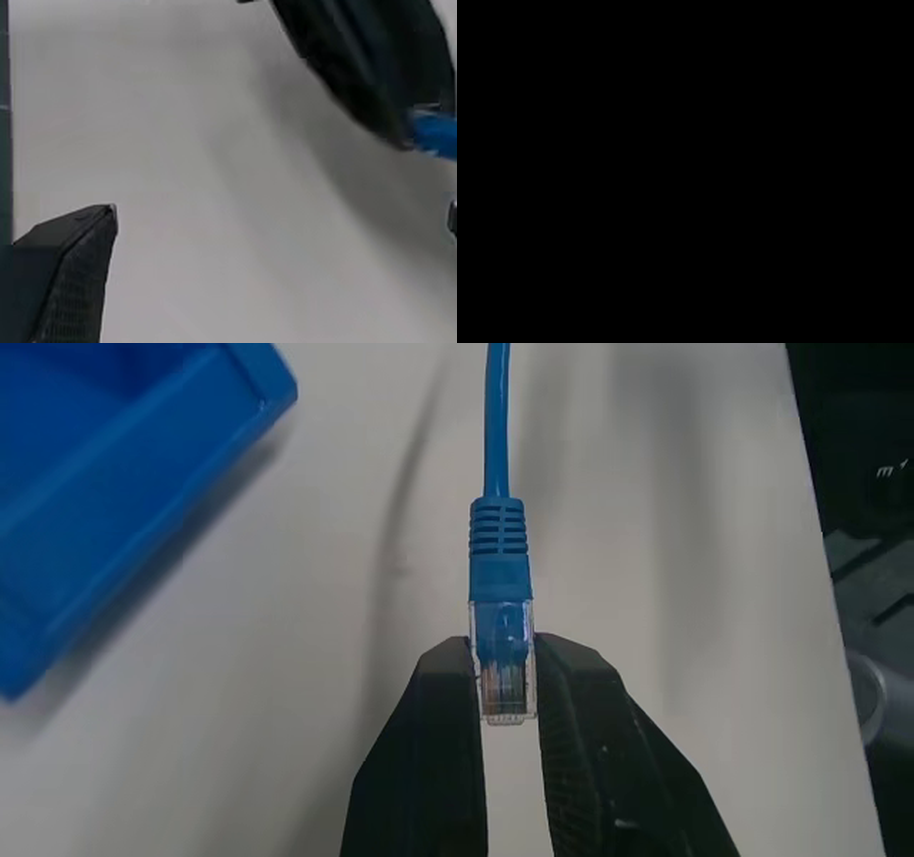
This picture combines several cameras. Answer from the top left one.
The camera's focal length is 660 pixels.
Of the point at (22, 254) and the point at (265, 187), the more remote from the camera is the point at (265, 187).
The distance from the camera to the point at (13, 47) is 33.9 cm.
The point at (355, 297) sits 22.1 cm from the camera.
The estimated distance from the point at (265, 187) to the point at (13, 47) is 16.6 cm.
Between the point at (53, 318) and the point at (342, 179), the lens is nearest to the point at (53, 318).
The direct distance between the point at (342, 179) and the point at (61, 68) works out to 15.2 cm.
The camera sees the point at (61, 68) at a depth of 32.2 cm.
